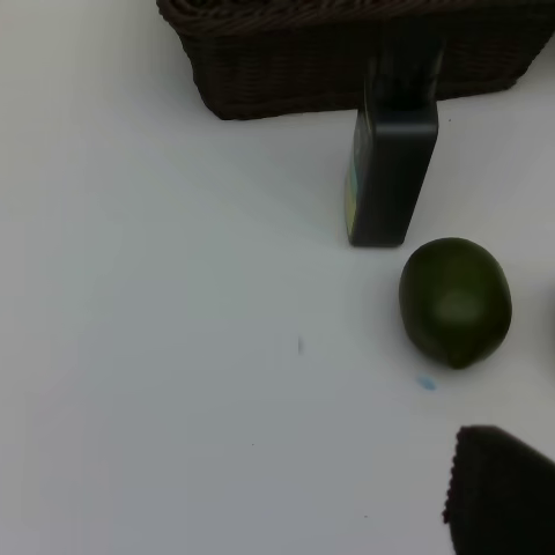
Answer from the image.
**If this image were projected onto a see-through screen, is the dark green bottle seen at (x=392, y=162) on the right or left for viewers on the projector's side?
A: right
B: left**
A

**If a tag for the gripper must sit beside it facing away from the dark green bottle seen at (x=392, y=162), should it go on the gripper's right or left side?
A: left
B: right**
A

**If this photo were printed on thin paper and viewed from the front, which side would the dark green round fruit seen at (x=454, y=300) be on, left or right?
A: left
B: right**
B

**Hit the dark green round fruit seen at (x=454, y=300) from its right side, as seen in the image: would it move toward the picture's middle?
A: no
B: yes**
B

